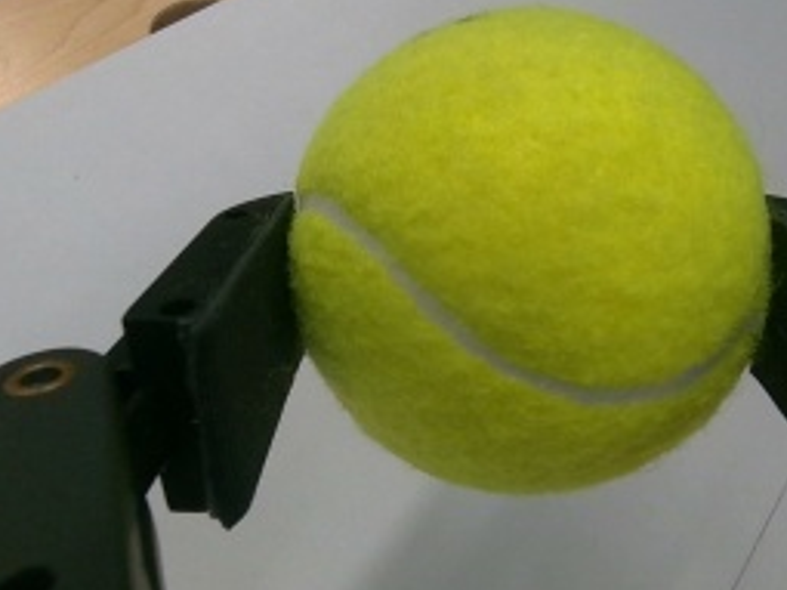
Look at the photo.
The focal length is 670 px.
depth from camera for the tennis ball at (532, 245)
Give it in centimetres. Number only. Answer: 7.9
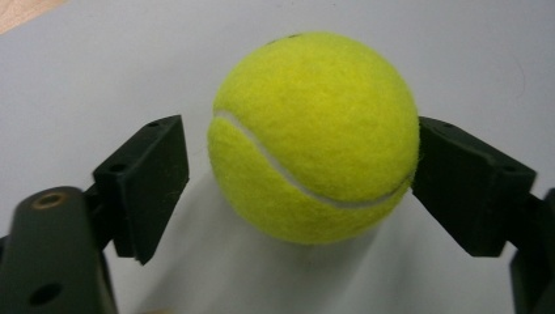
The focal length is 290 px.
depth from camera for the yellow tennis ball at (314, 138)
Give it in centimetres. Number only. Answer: 6.3
